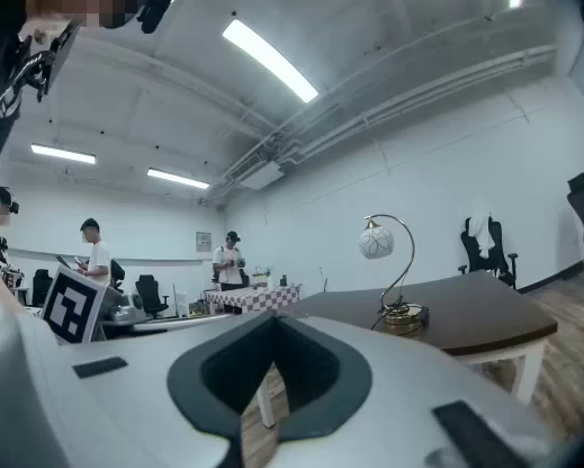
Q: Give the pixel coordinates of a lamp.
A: 377,240
